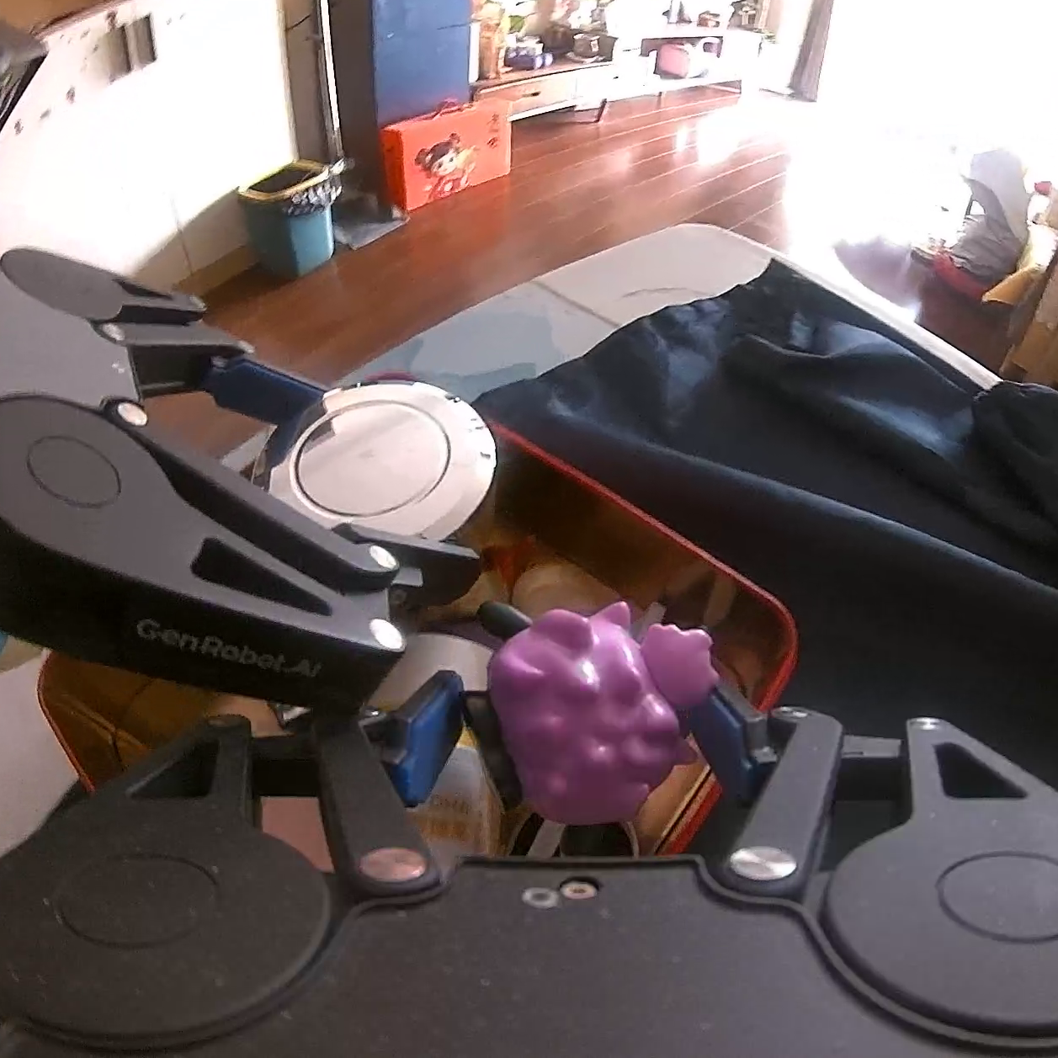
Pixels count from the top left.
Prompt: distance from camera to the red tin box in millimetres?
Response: 192

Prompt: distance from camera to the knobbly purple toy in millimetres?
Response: 119

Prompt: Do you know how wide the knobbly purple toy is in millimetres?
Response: 46

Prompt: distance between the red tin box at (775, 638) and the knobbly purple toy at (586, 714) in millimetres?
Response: 95

